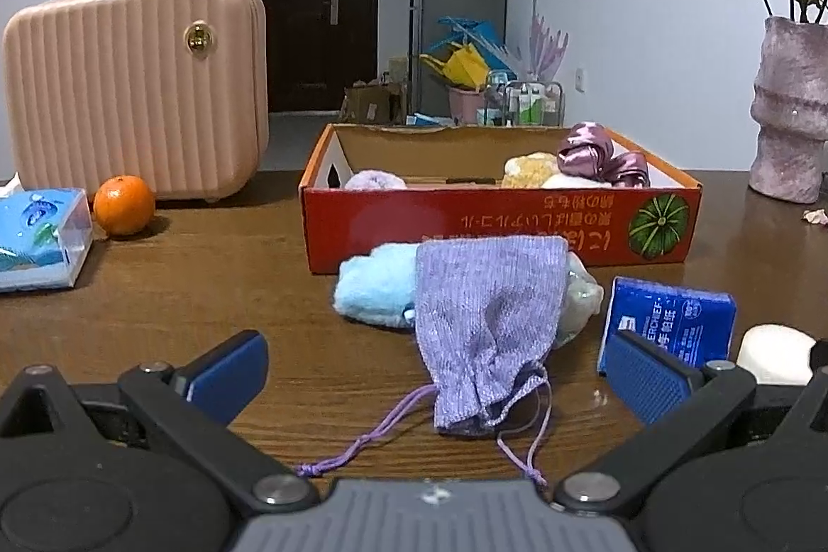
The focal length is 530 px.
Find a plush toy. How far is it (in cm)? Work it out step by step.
Position in the image: (533, 169)
Endpoints: (504, 170), (558, 170)
Apparent size = 558 - 504 = 54 px
Actual size ≈ 5.2 cm
Depth = focal length * actual size / apparent size = 530 * 5.2 / 54 = 51.0 cm
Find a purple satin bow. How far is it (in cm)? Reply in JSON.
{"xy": [589, 147], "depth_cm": 48.1}
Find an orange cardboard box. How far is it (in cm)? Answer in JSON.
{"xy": [450, 169], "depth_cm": 61.5}
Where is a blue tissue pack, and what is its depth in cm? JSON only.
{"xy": [29, 240], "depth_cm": 32.4}
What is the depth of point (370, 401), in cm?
27.2
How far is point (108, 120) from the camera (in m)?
0.470
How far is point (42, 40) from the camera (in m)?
0.425
